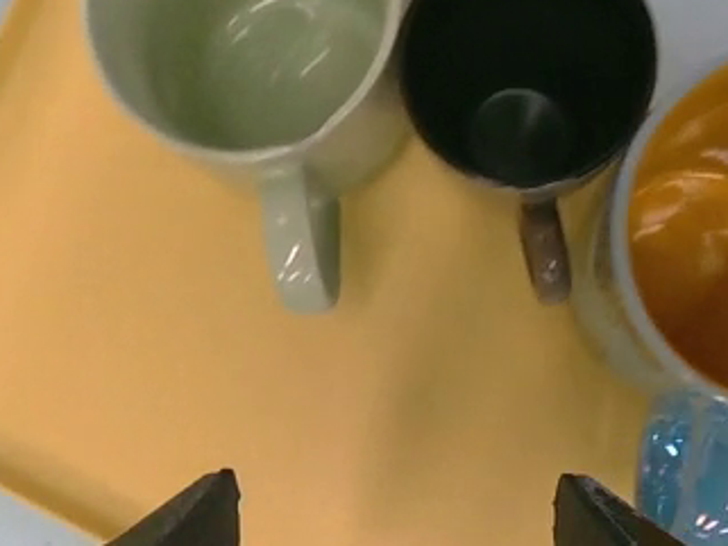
**Would pushing the black mug seen at column 529, row 60 toward the pale green mug seen at column 246, row 14 send it rightward in this image?**
No

**If crop_x is updated from the black mug seen at column 529, row 60's center x to the pale green mug seen at column 246, row 14's center x, does the crop move toward the left or right?**
Left

